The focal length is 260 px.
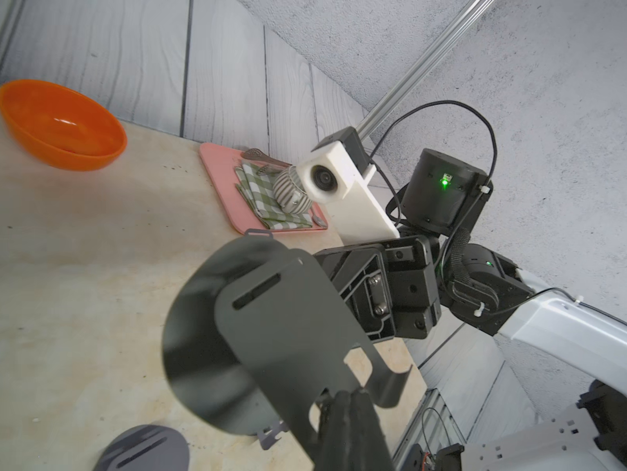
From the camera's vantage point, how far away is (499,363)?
0.597m

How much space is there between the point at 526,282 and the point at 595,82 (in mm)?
560

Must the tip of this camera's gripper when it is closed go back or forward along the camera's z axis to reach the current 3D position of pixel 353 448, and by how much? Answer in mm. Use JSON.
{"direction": "back", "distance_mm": 28}

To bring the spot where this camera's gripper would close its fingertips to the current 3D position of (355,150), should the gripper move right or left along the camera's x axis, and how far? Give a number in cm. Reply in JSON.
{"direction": "right", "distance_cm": 2.0}

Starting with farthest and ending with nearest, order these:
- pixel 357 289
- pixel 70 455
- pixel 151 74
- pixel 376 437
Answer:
1. pixel 151 74
2. pixel 70 455
3. pixel 357 289
4. pixel 376 437

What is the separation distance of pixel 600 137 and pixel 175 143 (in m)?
0.844

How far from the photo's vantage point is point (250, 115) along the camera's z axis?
62.3 cm

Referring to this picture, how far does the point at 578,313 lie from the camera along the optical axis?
0.214 metres

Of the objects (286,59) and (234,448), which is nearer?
(234,448)

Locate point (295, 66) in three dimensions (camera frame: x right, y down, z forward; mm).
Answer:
(-34, -338, 593)

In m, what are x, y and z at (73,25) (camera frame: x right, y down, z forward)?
(-0.312, -0.259, 0.407)

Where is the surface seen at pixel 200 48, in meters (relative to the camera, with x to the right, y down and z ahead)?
(-0.187, -0.297, 0.494)

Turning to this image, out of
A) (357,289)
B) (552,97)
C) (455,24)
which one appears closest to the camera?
(357,289)

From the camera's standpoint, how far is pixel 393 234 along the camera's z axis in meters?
0.194

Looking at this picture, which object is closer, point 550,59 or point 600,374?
point 600,374

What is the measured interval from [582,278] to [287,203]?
25.85 inches

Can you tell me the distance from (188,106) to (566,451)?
768mm

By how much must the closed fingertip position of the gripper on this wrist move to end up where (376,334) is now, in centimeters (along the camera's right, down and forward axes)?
(3.2, 0.8, 8.1)

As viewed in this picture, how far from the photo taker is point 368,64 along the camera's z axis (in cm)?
66.5

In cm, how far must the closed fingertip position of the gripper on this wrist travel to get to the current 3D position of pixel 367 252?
9.6

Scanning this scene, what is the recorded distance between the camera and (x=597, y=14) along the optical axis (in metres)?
0.486

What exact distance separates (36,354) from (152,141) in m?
0.347

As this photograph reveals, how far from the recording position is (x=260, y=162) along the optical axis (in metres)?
0.682

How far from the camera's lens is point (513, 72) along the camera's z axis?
581mm

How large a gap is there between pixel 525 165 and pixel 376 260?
2.036 ft

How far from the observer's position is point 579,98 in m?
0.503

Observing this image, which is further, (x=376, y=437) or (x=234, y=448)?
(x=234, y=448)
